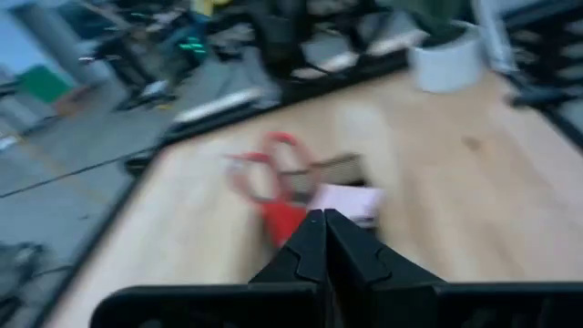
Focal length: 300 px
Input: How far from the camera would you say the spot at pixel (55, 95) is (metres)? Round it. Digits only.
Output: 4.61
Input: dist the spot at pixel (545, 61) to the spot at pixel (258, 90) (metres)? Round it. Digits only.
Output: 0.59
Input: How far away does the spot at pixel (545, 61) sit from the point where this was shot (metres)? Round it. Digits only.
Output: 0.53
